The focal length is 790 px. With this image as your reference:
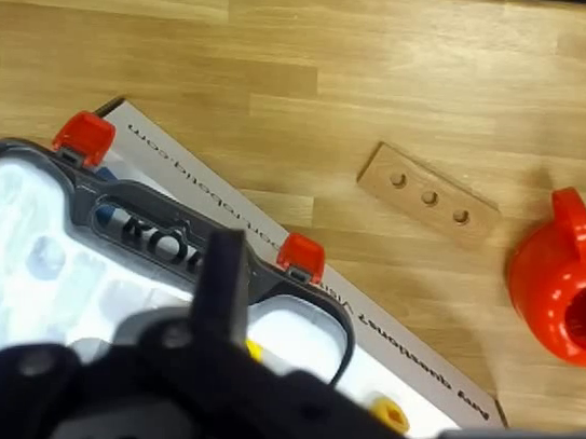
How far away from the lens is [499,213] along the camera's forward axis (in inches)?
25.67

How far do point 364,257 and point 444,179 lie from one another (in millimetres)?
95

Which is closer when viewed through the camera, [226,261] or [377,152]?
[226,261]

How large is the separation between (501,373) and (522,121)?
226 millimetres

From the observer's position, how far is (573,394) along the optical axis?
70.3 cm

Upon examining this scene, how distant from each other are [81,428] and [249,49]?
0.54 metres

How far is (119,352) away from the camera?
123 mm

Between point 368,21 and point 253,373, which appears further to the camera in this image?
point 368,21

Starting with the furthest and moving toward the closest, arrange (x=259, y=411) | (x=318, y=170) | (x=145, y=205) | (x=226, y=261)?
1. (x=318, y=170)
2. (x=145, y=205)
3. (x=226, y=261)
4. (x=259, y=411)

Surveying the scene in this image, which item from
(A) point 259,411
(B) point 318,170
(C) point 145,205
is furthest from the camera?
(B) point 318,170

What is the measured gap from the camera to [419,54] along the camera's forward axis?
24.17 inches

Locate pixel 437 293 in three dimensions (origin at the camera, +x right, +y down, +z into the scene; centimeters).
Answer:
(12.4, 6.3, 68.0)

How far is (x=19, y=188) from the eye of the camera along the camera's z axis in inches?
20.03

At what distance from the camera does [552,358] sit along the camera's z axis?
2.275 ft

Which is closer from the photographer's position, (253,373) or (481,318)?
(253,373)

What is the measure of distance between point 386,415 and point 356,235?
0.525 feet

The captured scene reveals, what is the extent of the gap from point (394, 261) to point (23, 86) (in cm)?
33.8

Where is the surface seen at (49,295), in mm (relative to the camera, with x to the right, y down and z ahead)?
(-159, 49, 528)

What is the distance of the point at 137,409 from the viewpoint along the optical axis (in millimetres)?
114

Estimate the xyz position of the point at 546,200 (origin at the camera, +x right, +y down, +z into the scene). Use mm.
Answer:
(209, -16, 648)

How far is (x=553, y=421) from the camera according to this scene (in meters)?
0.71

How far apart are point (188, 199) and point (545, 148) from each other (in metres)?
0.29

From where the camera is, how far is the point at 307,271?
522 mm
